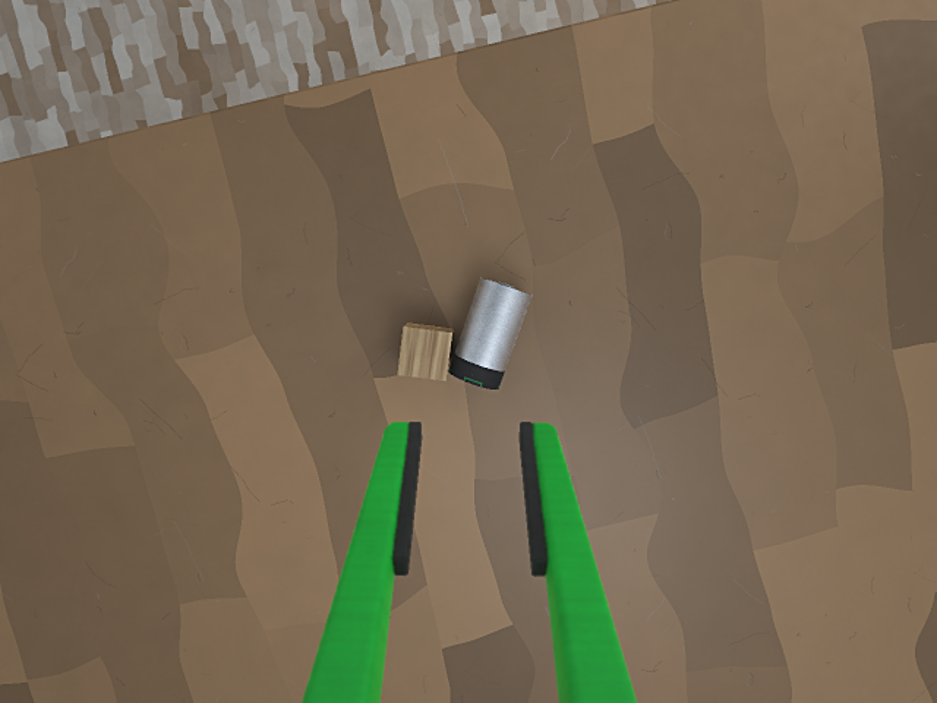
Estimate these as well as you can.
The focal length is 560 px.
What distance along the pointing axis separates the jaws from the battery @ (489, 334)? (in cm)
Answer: 18.6 centimeters
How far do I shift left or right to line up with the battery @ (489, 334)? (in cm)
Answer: right: 1.1 centimeters
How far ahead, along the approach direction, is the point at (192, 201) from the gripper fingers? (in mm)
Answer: 251 millimeters
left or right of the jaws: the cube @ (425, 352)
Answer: left
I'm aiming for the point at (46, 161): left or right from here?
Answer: left
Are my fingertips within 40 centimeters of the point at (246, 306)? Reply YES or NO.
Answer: YES
